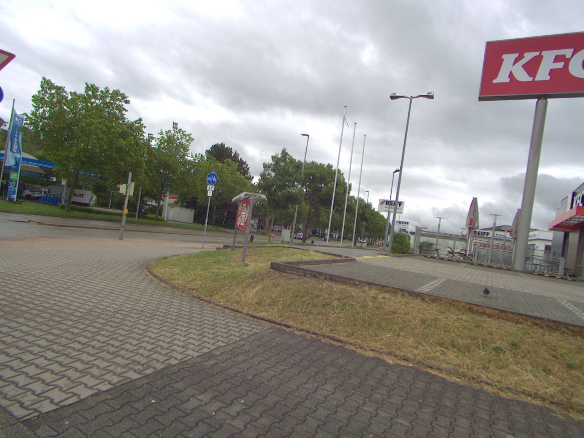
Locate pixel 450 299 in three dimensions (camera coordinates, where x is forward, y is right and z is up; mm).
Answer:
(6094, 2672, -1304)

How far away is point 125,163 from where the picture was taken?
3355 cm

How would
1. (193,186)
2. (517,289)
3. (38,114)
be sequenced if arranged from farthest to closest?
(193,186), (38,114), (517,289)

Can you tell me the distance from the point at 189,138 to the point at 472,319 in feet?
153

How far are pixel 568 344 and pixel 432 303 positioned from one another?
1.61 meters

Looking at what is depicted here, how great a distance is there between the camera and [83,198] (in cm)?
5161

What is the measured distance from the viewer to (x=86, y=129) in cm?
3094

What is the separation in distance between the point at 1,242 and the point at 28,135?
2722 centimetres

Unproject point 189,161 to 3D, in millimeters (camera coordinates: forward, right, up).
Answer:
(47154, -13439, 7172)

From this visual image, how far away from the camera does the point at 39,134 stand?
33131mm

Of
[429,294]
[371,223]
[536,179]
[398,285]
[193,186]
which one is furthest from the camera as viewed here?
[371,223]

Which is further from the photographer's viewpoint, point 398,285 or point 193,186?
point 193,186

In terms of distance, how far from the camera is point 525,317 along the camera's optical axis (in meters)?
4.91

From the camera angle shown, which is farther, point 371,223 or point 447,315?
point 371,223

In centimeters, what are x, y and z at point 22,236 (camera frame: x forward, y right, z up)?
(1345, -1023, -64)

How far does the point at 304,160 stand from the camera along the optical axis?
3416 centimetres

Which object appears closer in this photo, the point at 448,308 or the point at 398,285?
the point at 448,308

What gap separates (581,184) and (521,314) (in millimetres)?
23784

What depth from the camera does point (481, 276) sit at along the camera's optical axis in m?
12.0

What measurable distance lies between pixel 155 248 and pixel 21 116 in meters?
34.4

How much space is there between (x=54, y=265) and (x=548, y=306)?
9951mm

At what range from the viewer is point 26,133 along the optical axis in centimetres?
3174

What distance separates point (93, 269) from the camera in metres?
7.55
